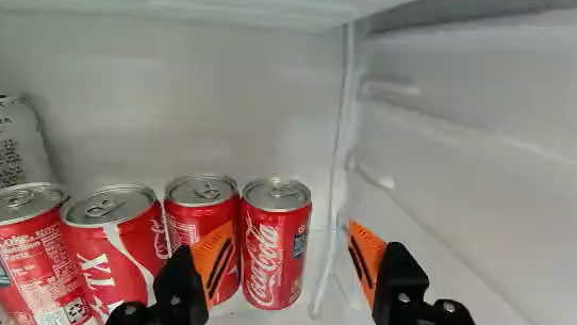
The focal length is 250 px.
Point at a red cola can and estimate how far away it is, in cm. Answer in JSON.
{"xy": [277, 247], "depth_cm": 19.0}
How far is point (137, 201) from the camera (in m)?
0.175
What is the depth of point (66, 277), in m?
0.173
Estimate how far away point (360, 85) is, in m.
0.279
